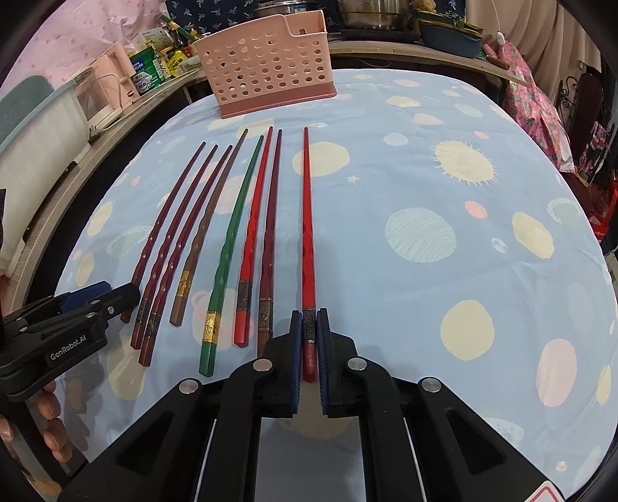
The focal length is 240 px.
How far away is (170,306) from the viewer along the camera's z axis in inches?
5.80

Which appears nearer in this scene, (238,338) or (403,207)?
(238,338)

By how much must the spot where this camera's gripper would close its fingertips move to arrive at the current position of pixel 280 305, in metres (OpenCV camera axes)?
(-0.019, -0.010, 0.007)

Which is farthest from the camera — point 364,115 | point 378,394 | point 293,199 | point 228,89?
point 228,89

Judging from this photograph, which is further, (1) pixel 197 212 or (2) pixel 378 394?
(1) pixel 197 212

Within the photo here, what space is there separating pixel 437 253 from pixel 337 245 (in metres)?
0.065

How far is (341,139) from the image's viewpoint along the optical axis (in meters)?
0.216

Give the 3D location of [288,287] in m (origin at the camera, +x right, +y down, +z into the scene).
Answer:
(-0.013, 0.016, 0.142)

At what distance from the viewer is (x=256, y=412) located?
0.060 m

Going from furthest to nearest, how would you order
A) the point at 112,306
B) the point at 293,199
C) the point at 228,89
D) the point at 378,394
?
the point at 228,89 > the point at 293,199 > the point at 112,306 > the point at 378,394

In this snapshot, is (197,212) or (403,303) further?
(197,212)

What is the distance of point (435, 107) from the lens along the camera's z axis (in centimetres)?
24.3

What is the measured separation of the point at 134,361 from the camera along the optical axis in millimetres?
128

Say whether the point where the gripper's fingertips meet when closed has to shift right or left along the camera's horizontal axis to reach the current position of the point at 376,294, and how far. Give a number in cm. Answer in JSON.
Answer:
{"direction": "right", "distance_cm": 3.6}

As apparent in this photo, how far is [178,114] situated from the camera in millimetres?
412

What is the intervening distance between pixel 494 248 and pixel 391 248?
0.254 ft

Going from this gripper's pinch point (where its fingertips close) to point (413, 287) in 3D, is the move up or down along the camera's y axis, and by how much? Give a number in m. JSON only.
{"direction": "up", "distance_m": 0.020}

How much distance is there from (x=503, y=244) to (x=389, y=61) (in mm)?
712

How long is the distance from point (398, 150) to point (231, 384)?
0.219 m

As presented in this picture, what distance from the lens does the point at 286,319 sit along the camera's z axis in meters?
0.131

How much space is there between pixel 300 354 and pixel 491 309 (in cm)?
11.2

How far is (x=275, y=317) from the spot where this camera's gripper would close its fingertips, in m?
0.022

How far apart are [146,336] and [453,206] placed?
243 millimetres

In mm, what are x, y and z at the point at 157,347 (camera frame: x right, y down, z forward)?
(-105, 60, 132)

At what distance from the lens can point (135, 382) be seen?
0.119m

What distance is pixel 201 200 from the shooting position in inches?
7.84

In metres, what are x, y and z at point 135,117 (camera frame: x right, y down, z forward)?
(-0.362, -0.294, 0.327)
